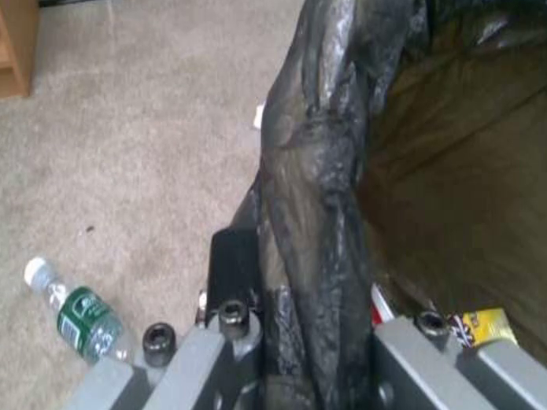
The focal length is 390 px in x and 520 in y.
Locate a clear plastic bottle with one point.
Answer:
(79, 312)

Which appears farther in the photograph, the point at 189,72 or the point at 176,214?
the point at 189,72

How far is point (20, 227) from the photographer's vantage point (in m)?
0.65

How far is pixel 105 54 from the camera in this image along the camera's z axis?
949mm

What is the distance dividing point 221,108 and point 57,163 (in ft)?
1.17

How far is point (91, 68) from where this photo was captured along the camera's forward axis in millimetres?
918

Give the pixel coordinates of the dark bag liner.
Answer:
[323, 179]

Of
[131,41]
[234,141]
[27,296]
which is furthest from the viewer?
[131,41]

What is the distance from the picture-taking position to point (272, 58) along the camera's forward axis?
991mm

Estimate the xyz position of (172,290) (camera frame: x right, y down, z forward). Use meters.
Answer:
(-0.158, 0.101, 0.595)

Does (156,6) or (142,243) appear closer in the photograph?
(142,243)

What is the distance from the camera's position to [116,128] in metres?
0.81

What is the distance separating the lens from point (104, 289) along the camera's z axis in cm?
59.5

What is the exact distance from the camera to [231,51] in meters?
0.99

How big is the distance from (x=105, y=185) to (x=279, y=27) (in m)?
0.60

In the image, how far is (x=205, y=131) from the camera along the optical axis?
81.5cm

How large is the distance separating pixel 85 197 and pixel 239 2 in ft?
2.21

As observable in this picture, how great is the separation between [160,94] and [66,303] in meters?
0.47

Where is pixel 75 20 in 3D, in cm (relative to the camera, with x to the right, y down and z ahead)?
(-55.3, -38.7, 102.9)
